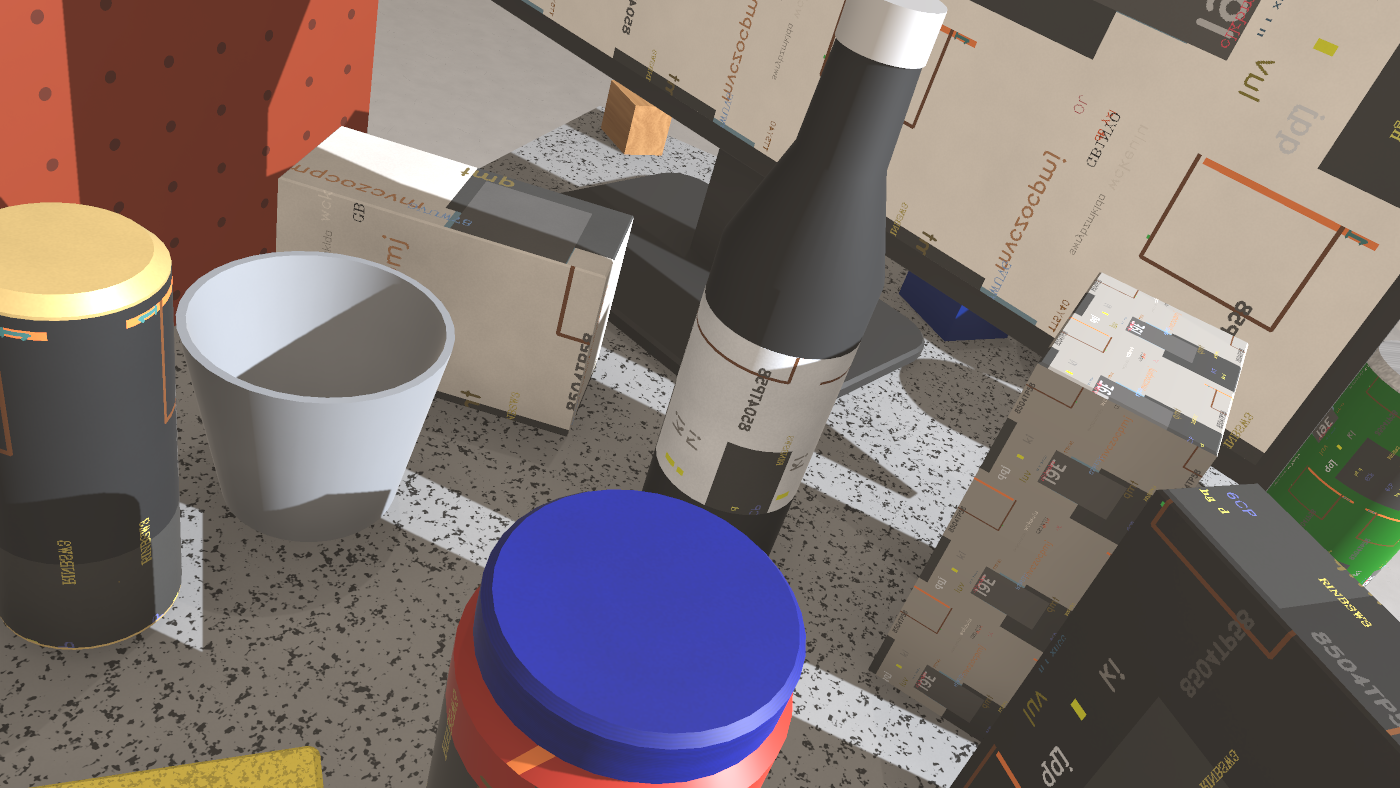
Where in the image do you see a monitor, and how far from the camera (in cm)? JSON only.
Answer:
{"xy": [1055, 173], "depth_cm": 45.6}

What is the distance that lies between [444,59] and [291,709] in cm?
291.8

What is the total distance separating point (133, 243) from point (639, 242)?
1.178ft

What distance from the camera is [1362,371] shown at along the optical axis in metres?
0.485

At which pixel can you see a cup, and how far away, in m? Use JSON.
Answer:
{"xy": [312, 352], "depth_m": 0.419}

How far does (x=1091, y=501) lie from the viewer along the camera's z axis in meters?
0.336

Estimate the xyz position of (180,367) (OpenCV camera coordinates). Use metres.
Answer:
(-0.220, -0.011, 0.447)

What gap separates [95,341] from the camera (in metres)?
0.267

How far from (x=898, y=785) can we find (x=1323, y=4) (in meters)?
0.315

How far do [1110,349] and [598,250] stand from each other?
207mm

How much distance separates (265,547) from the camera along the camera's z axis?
38.3 centimetres

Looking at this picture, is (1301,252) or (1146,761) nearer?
(1146,761)

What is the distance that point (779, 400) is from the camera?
1.222 feet

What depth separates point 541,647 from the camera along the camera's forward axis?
199 mm

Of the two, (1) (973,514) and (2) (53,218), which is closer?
(2) (53,218)

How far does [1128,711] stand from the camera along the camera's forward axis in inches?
10.86

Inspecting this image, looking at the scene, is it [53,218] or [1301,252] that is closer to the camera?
[53,218]

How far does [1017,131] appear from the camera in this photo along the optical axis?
0.462m

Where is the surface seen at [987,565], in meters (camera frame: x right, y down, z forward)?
(0.100, 0.059, 0.365)
